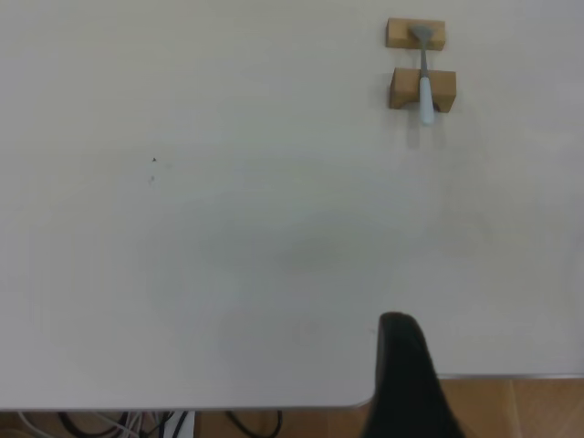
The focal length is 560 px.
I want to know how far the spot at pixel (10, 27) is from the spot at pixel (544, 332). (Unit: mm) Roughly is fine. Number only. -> 620
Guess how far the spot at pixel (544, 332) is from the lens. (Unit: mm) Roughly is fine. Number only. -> 474
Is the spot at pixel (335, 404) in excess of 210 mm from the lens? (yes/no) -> yes
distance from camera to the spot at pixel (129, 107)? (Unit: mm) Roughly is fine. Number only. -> 570
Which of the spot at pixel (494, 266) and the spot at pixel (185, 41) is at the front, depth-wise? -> spot at pixel (494, 266)
